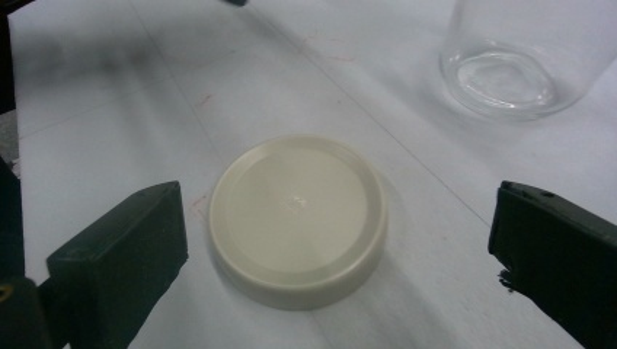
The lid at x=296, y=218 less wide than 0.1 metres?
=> yes
